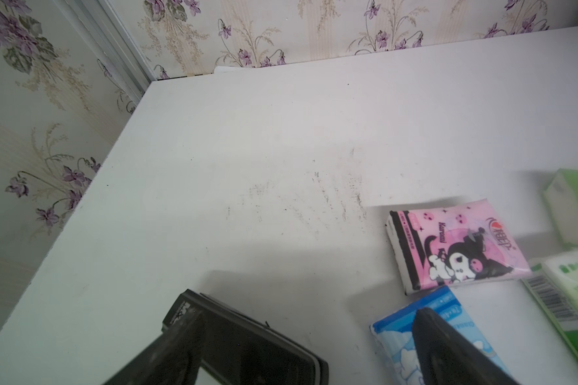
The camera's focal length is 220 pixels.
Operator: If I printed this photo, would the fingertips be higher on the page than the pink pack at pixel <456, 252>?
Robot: No.
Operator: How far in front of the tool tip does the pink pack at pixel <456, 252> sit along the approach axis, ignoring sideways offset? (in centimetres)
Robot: Estimated 5.1cm.
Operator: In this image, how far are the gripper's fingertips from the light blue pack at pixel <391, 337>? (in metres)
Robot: Around 0.062m, I'd say.
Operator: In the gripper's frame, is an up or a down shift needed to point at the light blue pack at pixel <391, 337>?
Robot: Move the gripper down.
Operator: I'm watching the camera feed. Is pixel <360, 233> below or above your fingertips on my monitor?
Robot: Pixel <360, 233> appears above the fingertips in the picture.
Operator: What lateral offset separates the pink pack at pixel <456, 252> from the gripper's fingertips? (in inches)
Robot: Best guess: 3.8in right.
